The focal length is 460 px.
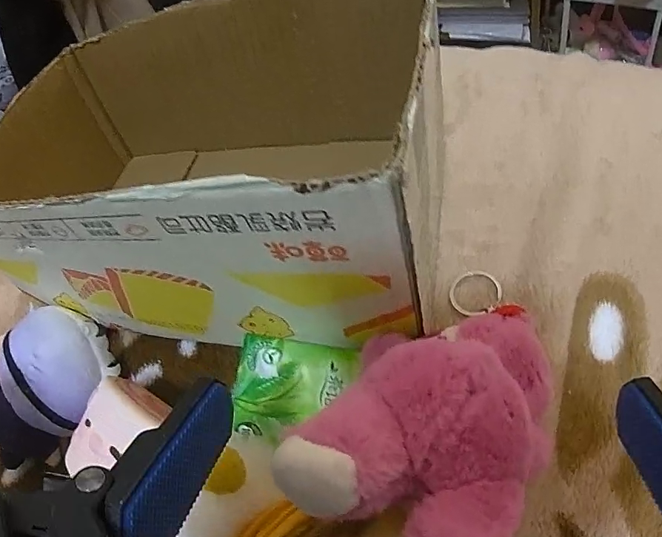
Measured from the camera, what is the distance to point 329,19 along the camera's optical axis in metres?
0.21

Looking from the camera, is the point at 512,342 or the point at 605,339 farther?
the point at 605,339

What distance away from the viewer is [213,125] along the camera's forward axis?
0.29 metres

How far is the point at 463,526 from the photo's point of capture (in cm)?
8.7

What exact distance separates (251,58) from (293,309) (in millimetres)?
152

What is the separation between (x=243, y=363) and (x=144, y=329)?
0.268ft

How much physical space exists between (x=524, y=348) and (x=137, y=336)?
0.685ft

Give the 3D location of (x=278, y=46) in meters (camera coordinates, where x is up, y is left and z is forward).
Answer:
(0.119, 0.033, 0.228)

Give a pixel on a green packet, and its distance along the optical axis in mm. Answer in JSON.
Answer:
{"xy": [287, 381], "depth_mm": 176}

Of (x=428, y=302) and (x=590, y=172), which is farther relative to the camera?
(x=590, y=172)

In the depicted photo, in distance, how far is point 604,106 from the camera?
0.843ft

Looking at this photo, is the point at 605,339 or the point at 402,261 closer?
the point at 402,261

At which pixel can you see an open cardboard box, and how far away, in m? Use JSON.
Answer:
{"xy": [250, 107], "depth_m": 0.266}

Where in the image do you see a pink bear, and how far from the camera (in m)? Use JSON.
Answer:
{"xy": [450, 440], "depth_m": 0.099}

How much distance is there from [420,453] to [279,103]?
0.22m

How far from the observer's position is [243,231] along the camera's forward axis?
0.428 ft

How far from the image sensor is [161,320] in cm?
21.2

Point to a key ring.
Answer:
(476, 292)

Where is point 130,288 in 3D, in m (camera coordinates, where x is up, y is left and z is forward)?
(-0.009, 0.088, 0.187)

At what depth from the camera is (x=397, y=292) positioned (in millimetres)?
147

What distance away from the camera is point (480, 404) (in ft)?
0.34
